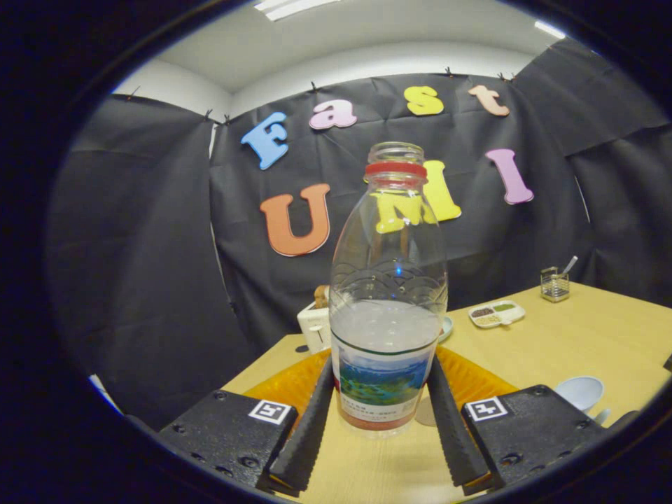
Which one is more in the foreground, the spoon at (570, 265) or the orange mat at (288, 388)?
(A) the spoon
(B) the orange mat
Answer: B
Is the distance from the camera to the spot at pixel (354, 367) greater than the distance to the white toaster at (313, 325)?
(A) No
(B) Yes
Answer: A
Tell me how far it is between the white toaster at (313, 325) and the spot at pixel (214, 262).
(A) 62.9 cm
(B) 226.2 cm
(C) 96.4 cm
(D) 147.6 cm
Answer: A
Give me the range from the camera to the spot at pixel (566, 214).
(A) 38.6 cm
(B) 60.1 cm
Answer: B
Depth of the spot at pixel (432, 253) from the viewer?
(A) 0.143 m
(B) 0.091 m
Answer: B
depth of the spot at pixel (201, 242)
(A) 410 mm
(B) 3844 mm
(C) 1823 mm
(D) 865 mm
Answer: D
